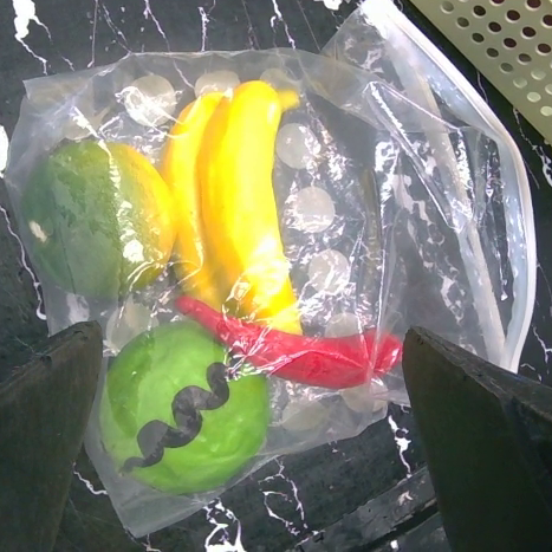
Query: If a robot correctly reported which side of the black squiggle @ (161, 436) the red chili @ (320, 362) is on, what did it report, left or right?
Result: Right.
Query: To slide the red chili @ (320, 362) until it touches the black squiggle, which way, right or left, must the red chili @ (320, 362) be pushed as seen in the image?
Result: Left.
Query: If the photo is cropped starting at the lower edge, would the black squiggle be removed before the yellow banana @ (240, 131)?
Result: Yes.
